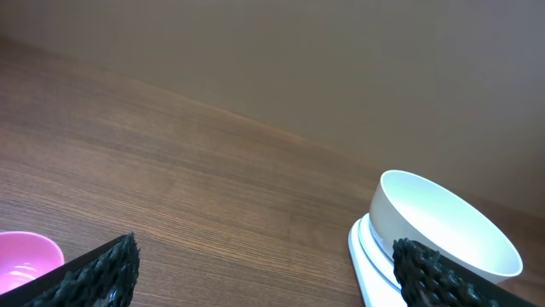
What distance separates the bowl @ column 443, row 226 from the camera? Approximately 39.9 cm
Which lies at a shorter distance from the camera: the scale @ column 370, row 256 or the point at column 100, row 125? The scale @ column 370, row 256
Is the point at column 306, row 58 nearer the camera than the point at column 395, row 217 is? No
closer to camera: the point at column 295, row 288 or the point at column 52, row 89? The point at column 295, row 288
